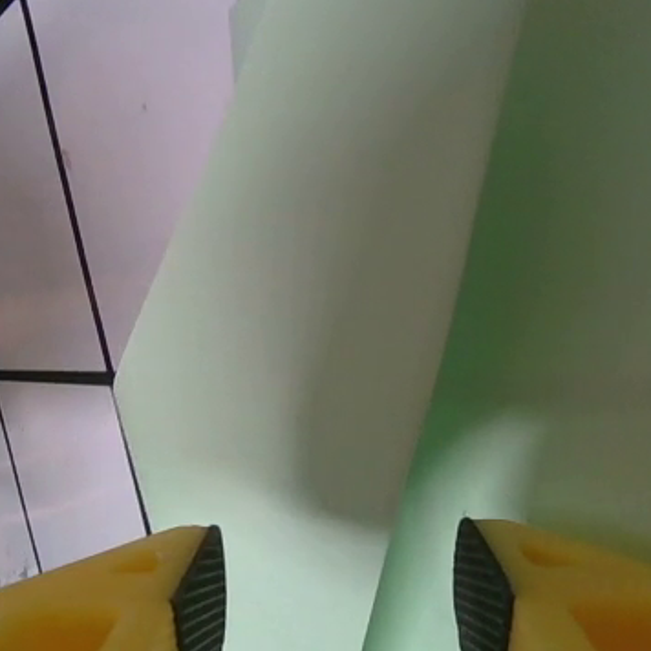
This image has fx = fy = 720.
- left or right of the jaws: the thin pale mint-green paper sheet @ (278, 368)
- Going by the photo, left.
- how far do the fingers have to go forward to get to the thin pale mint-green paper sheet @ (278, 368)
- The thin pale mint-green paper sheet @ (278, 368) is 0.040 meters ahead.
